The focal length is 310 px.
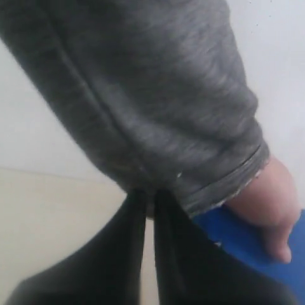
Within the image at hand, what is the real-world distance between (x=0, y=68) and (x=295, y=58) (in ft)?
1.970

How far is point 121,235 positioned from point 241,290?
35mm

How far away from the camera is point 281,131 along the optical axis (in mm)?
685

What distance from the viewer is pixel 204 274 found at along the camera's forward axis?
0.062 metres

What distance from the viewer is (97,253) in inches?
2.81

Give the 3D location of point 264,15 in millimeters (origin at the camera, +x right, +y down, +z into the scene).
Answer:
(218, -269, 604)

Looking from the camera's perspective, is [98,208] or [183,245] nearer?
[183,245]

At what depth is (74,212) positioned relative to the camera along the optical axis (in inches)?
23.39

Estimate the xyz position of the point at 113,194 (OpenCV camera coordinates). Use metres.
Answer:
(-0.085, 0.092, 0.689)

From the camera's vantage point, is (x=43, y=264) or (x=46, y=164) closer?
(x=43, y=264)

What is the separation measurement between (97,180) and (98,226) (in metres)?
0.176

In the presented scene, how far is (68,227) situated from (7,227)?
9.4cm

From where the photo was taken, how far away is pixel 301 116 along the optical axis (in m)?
0.673

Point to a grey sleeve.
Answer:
(145, 89)

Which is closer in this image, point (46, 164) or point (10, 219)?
point (10, 219)

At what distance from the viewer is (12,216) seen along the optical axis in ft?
1.792

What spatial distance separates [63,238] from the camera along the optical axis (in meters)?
0.516

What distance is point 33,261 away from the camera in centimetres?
45.4
